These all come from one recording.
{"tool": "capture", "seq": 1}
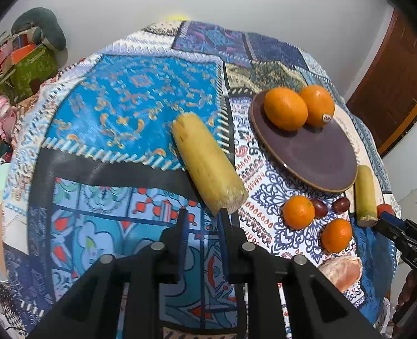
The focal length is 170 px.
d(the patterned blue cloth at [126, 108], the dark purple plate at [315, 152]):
25cm.
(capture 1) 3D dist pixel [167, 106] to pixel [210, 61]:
19cm.
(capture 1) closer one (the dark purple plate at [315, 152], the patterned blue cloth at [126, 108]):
The patterned blue cloth.
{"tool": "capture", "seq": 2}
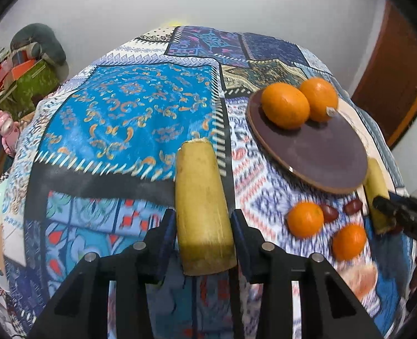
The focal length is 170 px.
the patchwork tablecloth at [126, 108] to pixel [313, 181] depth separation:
3cm.
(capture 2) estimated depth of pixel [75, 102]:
15cm.
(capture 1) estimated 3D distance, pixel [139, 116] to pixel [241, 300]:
20cm.
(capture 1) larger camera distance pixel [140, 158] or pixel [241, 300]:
Pixel [140, 158].
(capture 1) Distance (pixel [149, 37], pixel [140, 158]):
34cm.
